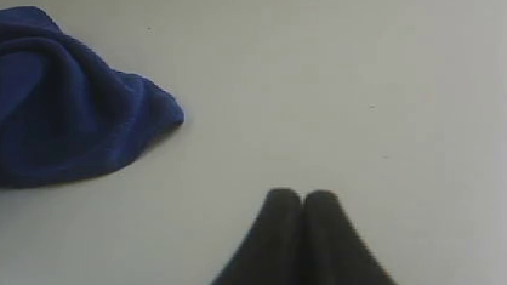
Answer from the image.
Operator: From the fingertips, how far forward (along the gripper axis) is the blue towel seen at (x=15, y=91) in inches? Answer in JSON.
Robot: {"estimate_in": 8.5}
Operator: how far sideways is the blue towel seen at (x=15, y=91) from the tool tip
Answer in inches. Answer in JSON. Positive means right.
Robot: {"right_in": -6.2}
